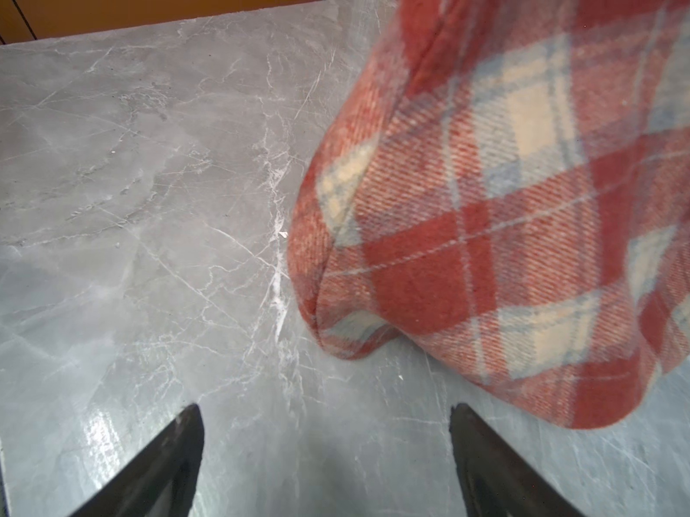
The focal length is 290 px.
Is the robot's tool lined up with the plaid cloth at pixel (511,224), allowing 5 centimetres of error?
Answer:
no
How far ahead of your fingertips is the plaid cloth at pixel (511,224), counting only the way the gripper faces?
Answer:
30 millimetres
